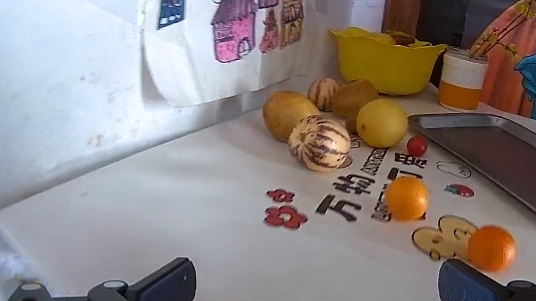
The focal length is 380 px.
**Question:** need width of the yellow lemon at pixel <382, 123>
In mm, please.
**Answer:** Roughly 58 millimeters.

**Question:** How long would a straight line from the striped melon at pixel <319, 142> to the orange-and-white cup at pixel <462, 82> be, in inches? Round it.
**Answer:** It's about 16 inches.

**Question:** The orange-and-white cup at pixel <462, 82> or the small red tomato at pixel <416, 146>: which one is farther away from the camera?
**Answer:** That would be the orange-and-white cup.

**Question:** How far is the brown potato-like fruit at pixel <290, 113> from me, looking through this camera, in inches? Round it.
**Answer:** About 14 inches from the camera.

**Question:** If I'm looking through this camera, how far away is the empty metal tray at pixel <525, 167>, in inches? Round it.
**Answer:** 16 inches, roughly.

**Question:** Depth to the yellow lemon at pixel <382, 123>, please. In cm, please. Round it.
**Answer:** The yellow lemon at pixel <382, 123> sits about 39 centimeters away.

